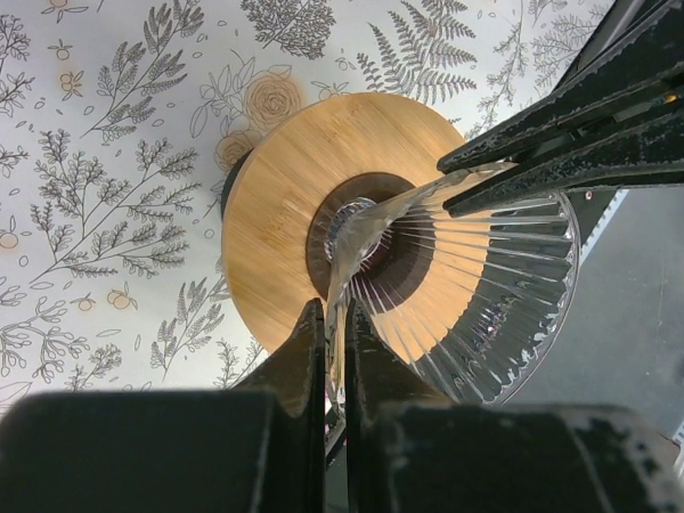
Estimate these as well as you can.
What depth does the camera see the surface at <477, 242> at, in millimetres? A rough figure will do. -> 187 millimeters
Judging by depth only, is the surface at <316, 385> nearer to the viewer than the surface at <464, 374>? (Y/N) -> Y
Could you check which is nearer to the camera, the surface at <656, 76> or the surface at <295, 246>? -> the surface at <656, 76>
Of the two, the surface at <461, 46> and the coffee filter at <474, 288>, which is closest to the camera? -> the coffee filter at <474, 288>
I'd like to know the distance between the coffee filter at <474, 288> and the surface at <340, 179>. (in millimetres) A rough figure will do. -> 77 millimeters
